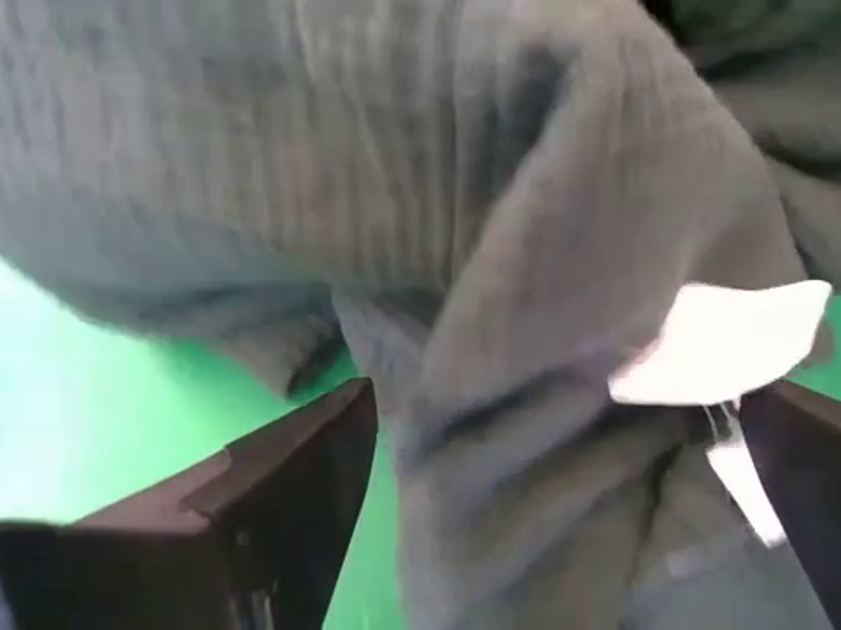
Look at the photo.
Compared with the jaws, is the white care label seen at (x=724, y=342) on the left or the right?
right

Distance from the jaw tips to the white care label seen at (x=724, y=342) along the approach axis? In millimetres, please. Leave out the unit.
18

